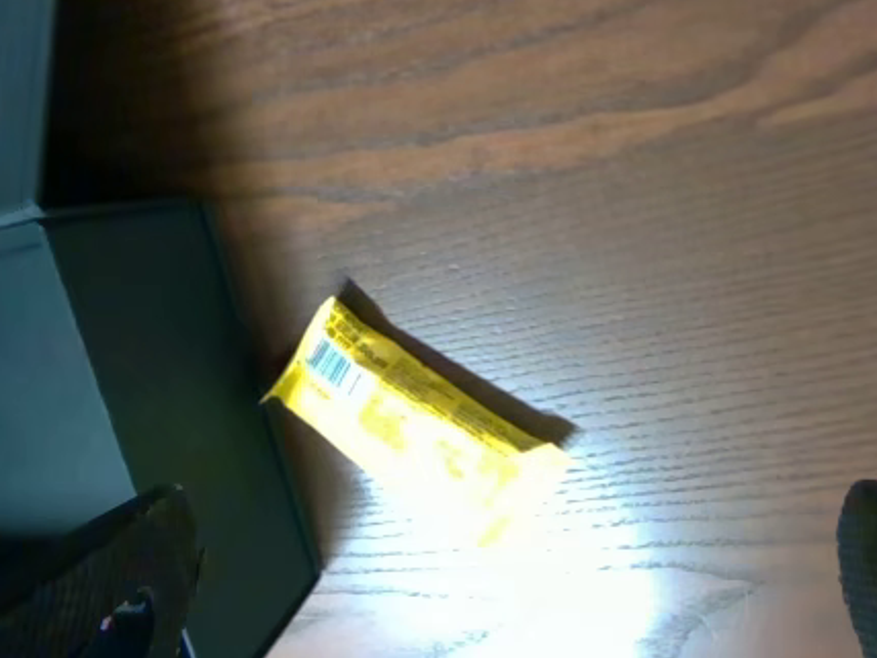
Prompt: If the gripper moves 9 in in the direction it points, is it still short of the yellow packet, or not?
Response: No.

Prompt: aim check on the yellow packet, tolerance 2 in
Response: No.

